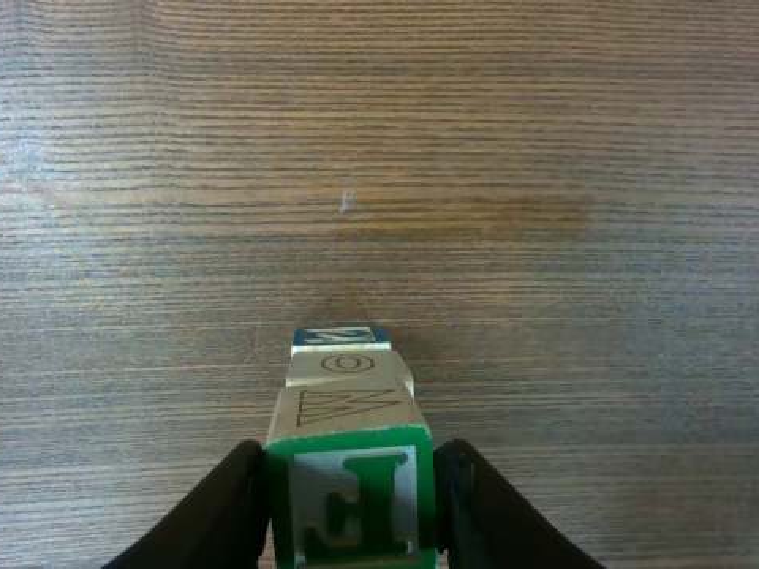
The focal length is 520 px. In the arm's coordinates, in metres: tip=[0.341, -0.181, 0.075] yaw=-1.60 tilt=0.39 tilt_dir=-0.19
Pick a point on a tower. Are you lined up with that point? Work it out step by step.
Tower: at (345, 397)
Spot straight below the gripper: (353, 467)
Error right in the picture ≈ 0.000 m
Error up in the picture ≈ 0.008 m
Picture right, in the arm's axes = (cos(yaw), sin(yaw)) = (cos(-1.60), sin(-1.60)) = (-0.029, -1.000)
Picture up, in the arm's axes = (-sin(yaw), cos(yaw)) = (1.000, -0.029)
Move = error right · picture right + error up · picture up = 0.000 · (-0.029, -1.000) + 0.008 · (1.000, -0.029) = (0.008, 0.000) m
New position = tip + move = (0.341, -0.181) + (0.008, 0.000) = (0.349, -0.181) m
Distance to move = √(0.008² + 0.000²) = 0.008 m
Lined up (within 0.02 m)? 0.008 < 0.02, so yes
